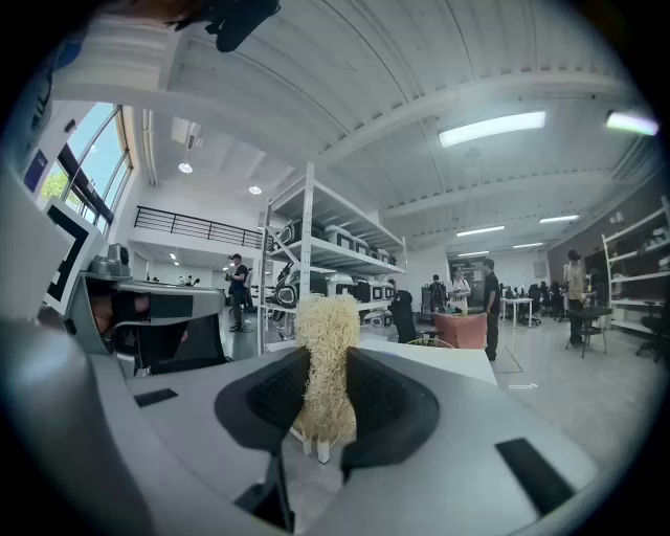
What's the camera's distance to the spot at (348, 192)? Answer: 2.41 m
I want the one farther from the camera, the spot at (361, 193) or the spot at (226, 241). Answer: The spot at (226, 241)
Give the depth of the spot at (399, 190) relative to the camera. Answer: 2.44 m
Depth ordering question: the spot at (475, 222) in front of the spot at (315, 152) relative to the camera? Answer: Nope
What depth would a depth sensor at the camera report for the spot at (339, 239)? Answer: 1.24 m
